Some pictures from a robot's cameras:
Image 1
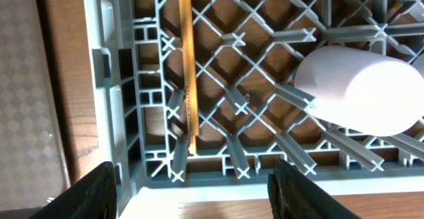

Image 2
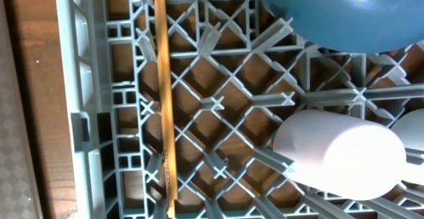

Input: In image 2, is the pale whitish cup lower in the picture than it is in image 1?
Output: yes
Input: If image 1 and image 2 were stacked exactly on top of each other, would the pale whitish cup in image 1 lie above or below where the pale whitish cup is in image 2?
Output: above
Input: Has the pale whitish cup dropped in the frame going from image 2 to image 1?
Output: no
